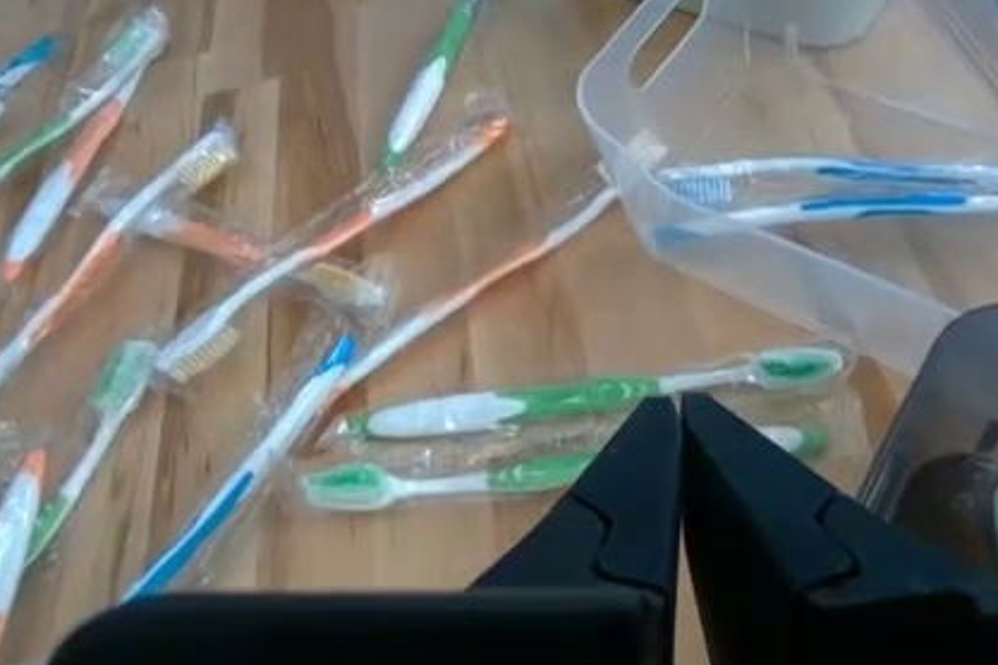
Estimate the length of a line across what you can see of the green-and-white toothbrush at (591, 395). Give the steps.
Real size: about 18.9 cm
Opposite edges: (338, 430), (843, 361)
Size in pixels = sqrt((843 - 338)^2 + (430 - 361)^2) = 510 px
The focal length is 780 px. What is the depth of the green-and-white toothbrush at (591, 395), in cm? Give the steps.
Depth = focal length * real size / size in pixels = 780 * 18.9 / 510 = 28.9 cm
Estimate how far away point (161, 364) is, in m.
0.309
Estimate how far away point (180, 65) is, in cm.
43.7
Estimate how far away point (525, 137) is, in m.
0.367
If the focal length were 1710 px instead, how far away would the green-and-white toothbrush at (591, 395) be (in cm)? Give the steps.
Depth = focal length * real size / size in pixels = 1710 * 18.9 / 510 = 63.4 cm
